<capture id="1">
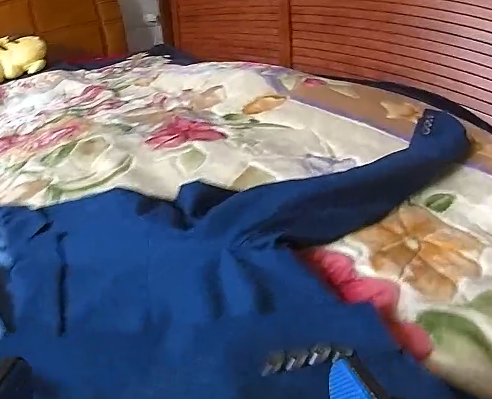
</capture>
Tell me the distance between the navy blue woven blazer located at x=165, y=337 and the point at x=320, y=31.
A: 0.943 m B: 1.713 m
A
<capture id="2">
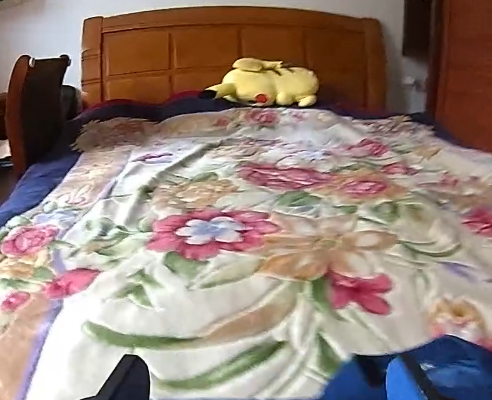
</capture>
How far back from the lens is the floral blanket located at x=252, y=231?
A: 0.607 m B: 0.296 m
A
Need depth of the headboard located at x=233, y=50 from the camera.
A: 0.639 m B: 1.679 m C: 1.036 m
B
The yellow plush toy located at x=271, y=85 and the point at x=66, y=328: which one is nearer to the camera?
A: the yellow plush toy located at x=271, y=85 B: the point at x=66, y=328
B
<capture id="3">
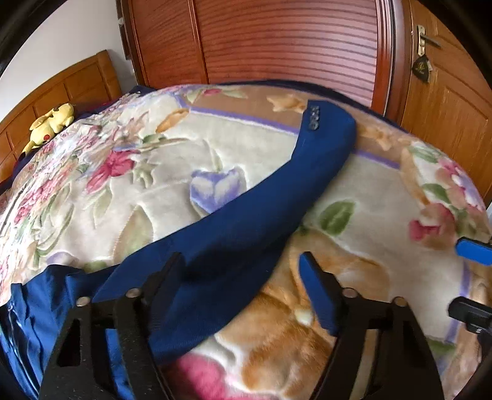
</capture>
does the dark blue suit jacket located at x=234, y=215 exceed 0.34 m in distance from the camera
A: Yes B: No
B
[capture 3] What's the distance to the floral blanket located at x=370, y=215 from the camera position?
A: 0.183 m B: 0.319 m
A
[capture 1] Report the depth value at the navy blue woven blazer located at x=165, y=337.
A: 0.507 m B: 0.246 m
B
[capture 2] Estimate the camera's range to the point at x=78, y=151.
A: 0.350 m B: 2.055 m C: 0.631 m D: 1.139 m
D
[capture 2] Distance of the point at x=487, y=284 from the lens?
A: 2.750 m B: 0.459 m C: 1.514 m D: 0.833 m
B
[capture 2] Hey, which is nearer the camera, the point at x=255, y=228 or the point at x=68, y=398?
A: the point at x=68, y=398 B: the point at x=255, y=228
A
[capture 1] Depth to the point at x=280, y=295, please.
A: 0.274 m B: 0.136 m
A
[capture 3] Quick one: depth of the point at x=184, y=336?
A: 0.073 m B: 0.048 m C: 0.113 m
C
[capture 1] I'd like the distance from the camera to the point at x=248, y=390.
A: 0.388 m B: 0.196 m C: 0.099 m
B
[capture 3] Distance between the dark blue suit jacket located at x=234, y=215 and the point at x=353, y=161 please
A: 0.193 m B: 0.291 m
A
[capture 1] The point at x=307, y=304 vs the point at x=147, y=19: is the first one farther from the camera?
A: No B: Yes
A
